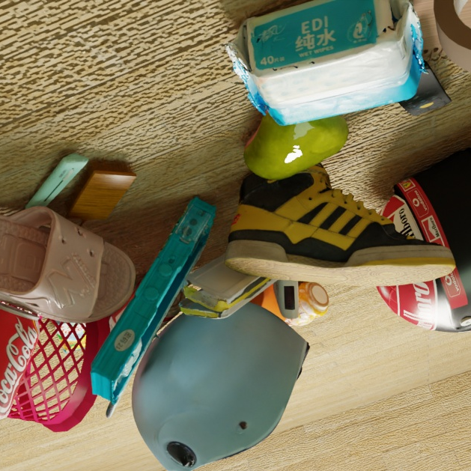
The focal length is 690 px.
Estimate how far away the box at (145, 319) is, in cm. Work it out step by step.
Opposite edges: (205, 201), (98, 395)
Actual size across the view ≈ 25.1 cm
Size in the image = √((205 - 98)² + (395 - 201)²) = 222 px
Depth = focal length × actual size / size in the image = 690 × 25.1 / 222 = 78.0 cm
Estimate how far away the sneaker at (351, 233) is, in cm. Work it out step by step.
Opposite edges: (228, 237), (454, 260)
Actual size across the view ≈ 24.3 cm
Size in the image = √((454 - 228)² + (260 - 237)²) = 227 px
Depth = focal length × actual size / size in the image = 690 × 24.3 / 227 = 73.9 cm
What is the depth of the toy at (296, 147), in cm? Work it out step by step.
Opposite edges: (245, 145), (342, 147)
Actual size across the view ≈ 9.2 cm
Size in the image = √((342 - 245)² + (147 - 145)²) = 97 px
Depth = focal length × actual size / size in the image = 690 × 9.2 / 97 = 65.4 cm
